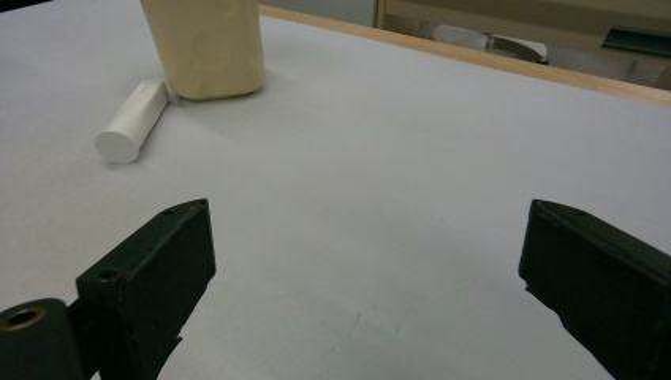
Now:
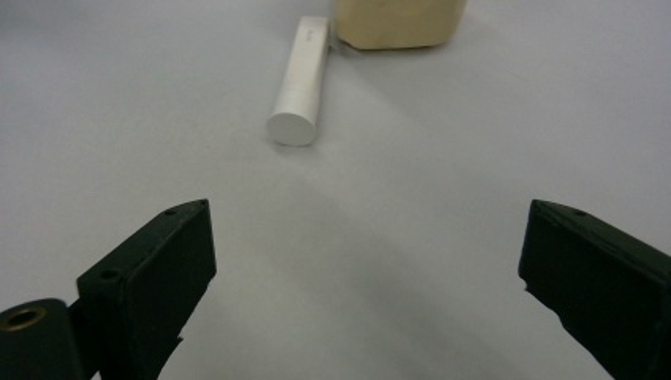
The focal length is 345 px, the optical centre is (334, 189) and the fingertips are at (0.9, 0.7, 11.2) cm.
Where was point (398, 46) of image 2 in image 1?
[220, 94]
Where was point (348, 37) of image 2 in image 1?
[179, 90]
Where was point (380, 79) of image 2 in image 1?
[207, 117]
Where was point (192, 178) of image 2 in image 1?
[24, 194]
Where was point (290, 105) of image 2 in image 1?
[113, 127]
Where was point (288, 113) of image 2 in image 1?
[110, 131]
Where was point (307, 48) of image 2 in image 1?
[140, 96]
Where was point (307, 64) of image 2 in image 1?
[137, 104]
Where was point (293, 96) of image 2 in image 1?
[118, 122]
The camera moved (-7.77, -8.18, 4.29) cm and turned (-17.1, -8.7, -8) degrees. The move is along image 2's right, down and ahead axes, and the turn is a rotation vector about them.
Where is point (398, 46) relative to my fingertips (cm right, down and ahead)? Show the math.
In image 1: (220, 94)
Lens distortion: small
With the camera's turn undone = (220, 94) rotated by (17.1, 8.7, 8) degrees = (287, -38)
Disparity in x = 287 - 398 = -111 px
Pixels from centre = 287 - 334 = -47 px
Depth = (focal length × move right - pixels from centre × move ahead) / disparity = (345 × (-7.77) - (-47) × 4.29) / (-111) = (-2680.65 - (-201.63)) / (-111) = -2479.02 / (-111) = 22.3 cm
Right of the camera = (x - centre x) × depth / focal length = (398 - 334) × 22.3 / 345 = 4.1 cm
Down from the camera = (y - centre y) × depth / focal length = (46 - 189) × 22.3 / 345 = -9.2 cm
From the fingertips = (right, down, depth) - fingertips = (4.1, -9.2, 22.3) - (0.9, 0.7, 11.2) = (3.2, -9.9, 11.1) cm
Would the fingertips close on that exact spot? no
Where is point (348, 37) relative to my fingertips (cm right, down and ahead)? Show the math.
In image 1: (179, 90)
Lens distortion: small
With the camera's turn undone = (179, 90) rotated by (17.1, 8.7, 8) degrees = (244, -46)
Disparity in x = 244 - 348 = -104 px
Pixels from centre = 244 - 334 = -90 px
Depth = (focal length × move right - pixels from centre × move ahead) / disparity = (345 × (-7.77) - (-90) × 4.29) / (-104) = (-2680.65 - (-386.1)) / (-104) = -2294.55 / (-104) = 22.1 cm
Right of the camera = (x - centre x) × depth / focal length = (348 - 334) × 22.1 / 345 = 0.9 cm
Down from the camera = (y - centre y) × depth / focal length = (37 - 189) × 22.1 / 345 = -9.7 cm
From the fingertips = (right, down, depth) - fingertips = (0.9, -9.7, 22.1) - (0.9, 0.7, 11.2) = (0.0, -10.4, 10.9) cm
Would the fingertips close on that exact spot? no
